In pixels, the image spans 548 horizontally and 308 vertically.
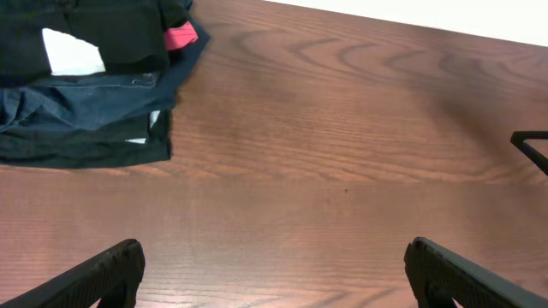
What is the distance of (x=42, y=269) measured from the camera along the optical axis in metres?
0.363

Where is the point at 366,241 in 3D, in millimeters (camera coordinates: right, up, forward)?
(151, -148, 469)

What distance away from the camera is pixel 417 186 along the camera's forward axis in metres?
0.517

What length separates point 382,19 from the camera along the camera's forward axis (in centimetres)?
59.0

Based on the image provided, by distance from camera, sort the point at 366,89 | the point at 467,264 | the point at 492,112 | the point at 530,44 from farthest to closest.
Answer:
the point at 530,44 → the point at 492,112 → the point at 366,89 → the point at 467,264

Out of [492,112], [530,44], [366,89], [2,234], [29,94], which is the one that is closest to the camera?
[29,94]

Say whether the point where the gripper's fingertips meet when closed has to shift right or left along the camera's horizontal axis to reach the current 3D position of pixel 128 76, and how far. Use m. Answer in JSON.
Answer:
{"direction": "left", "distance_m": 0.182}

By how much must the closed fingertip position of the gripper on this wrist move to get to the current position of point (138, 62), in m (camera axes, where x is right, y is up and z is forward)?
(-0.159, 0.141, 0.225)

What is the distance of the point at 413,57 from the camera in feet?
1.934

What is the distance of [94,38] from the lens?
0.306 meters

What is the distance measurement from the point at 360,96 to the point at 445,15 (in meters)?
0.272

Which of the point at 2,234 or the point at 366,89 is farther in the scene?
the point at 366,89

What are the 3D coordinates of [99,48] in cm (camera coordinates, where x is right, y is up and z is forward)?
(-19.7, 11.9, 30.7)

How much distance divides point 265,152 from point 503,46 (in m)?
0.646

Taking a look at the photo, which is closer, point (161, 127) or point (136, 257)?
point (136, 257)

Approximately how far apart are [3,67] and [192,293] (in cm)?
34.2

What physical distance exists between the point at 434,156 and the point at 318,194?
0.841ft

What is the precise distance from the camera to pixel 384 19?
590 mm

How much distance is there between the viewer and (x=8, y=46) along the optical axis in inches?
10.67

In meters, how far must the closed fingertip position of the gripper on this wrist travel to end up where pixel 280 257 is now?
0.360

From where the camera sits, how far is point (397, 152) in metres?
0.525

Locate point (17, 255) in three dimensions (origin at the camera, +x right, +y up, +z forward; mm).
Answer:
(-339, -132, 361)

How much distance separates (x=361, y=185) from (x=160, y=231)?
0.337 m

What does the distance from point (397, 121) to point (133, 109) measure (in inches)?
18.12

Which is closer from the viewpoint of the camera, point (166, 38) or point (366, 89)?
point (166, 38)

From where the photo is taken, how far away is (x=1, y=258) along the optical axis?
0.356 metres

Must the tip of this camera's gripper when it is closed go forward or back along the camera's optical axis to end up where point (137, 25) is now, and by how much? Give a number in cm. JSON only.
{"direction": "forward", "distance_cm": 21.9}
